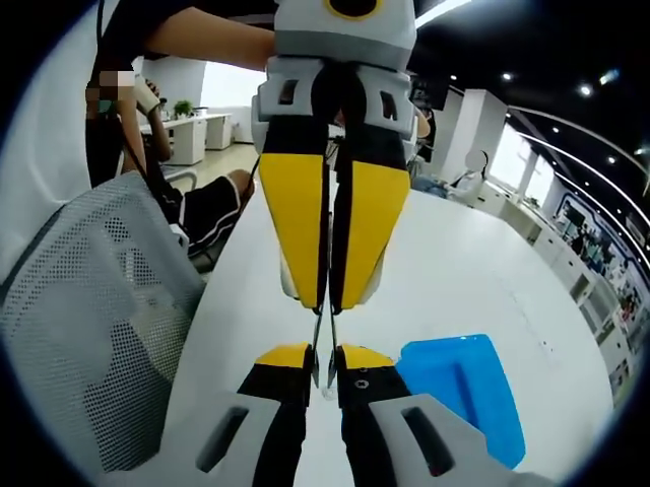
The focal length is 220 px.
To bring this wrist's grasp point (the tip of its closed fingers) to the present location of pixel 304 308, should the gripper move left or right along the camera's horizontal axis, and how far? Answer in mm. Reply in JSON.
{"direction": "left", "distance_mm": 30}

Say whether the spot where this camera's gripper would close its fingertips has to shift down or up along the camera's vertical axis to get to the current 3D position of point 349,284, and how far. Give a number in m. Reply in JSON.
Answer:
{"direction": "up", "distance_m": 0.050}

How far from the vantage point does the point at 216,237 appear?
0.723 m

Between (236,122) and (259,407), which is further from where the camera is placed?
(236,122)

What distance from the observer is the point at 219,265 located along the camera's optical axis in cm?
26.4

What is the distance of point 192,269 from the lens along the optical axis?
0.223 metres

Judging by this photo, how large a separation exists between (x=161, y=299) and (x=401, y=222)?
0.486m

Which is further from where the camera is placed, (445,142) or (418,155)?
(445,142)

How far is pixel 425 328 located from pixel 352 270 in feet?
0.758

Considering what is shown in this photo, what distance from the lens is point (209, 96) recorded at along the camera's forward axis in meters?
3.248

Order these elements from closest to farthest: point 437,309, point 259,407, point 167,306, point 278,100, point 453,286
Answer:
1. point 259,407
2. point 278,100
3. point 167,306
4. point 437,309
5. point 453,286

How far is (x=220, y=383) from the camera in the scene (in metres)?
0.147

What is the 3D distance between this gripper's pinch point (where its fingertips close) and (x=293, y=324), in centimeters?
10.4

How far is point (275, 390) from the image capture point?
6.4 cm

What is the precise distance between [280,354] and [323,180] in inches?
3.07

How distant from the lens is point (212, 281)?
0.785 ft

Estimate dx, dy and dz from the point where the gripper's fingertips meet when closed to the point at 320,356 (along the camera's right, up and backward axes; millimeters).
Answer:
(-11, -45, -69)

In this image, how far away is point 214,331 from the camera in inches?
7.39

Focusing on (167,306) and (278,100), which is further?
(167,306)

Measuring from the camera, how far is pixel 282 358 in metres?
0.087

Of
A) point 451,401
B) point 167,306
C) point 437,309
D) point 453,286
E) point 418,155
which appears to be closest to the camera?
point 451,401

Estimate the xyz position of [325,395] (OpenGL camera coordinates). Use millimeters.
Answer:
(-1, -132, -161)

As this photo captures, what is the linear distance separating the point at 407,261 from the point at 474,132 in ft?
14.030

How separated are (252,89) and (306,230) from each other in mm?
4864

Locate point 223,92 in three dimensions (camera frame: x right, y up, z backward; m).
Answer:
(-2.177, 3.296, -3.262)

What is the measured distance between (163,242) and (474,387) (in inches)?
15.04

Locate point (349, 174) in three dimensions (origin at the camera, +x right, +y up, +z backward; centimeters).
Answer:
(0.8, 2.6, -7.2)
